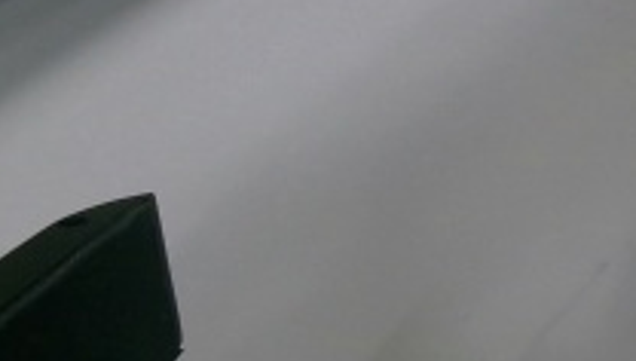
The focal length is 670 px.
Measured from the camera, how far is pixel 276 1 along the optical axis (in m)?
0.201

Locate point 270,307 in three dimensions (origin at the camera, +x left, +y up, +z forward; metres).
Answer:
(0.010, -0.027, 0.146)

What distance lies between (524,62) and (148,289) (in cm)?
11.6

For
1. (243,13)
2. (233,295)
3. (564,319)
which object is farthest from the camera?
(243,13)

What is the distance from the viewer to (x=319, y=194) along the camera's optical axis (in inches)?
6.30

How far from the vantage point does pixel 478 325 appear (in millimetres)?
132

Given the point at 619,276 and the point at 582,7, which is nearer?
the point at 619,276

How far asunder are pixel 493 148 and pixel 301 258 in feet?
0.172

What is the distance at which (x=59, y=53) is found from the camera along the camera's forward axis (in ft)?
0.677

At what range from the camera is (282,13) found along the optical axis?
0.198 meters

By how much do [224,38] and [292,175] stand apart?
0.175ft

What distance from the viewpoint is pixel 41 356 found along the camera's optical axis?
0.245 feet

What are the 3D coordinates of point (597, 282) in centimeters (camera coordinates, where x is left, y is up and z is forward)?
(-5.9, -2.1, 13.1)

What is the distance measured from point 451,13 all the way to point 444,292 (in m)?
0.084

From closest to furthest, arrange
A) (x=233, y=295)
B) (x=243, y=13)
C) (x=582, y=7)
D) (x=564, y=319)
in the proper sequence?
(x=564, y=319)
(x=233, y=295)
(x=582, y=7)
(x=243, y=13)

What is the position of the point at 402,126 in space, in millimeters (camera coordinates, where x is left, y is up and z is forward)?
(-21, 13, 166)

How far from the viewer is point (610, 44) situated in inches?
6.56

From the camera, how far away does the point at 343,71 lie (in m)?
0.180

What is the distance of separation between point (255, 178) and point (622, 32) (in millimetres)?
103

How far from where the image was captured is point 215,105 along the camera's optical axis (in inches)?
7.20

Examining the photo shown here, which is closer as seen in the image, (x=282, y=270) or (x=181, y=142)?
(x=282, y=270)

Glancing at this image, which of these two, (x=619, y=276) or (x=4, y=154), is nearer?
(x=619, y=276)

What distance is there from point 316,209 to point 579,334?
66 millimetres
